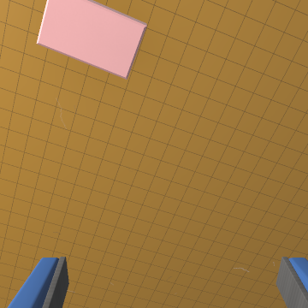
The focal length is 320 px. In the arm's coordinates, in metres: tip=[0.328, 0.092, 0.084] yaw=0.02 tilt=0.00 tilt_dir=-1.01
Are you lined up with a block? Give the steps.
Block: pixel (91, 34)
Going straight down, the gripper lands at: (159, 140)
Error right in the image ≈ -0.036 m
Error up in the image ≈ 0.070 m
Image right, in the arm's axes = (cos(yaw), sin(yaw)) = (cos(0.02), sin(0.02)) = (1.000, 0.020)
Image up, in the arm's axes = (-sin(yaw), cos(yaw)) = (-0.020, 1.000)
Move = error right × image right + error up × image up = -0.036 × (1.000, 0.020) + 0.070 × (-0.020, 1.000) = (-0.037, 0.069) m
Goal = tip + move = (0.328, 0.092) + (-0.037, 0.069) = (0.291, 0.161) m
Length of the move = √((-0.037)² + 0.069²) = 0.078 m
Lined up (within 0.02 m)? 0.078 ≥ 0.02, so no
